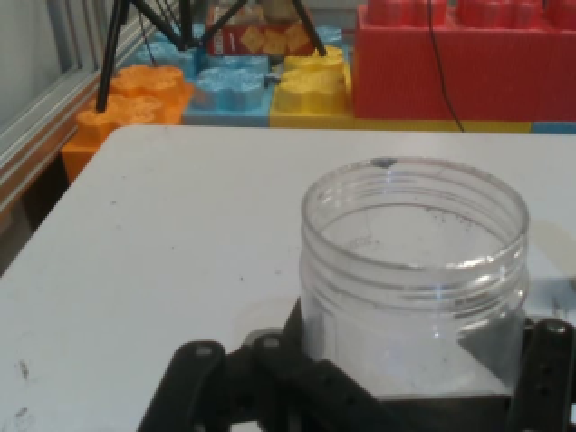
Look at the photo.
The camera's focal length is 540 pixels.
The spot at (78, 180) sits 55.5cm from the camera.
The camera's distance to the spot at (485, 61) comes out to 85.2cm.
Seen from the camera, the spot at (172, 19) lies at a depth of 120.0cm.
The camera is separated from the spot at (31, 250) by 45.9cm.
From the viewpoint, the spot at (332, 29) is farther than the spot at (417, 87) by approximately 31.9cm.
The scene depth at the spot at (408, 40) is 83.8cm.
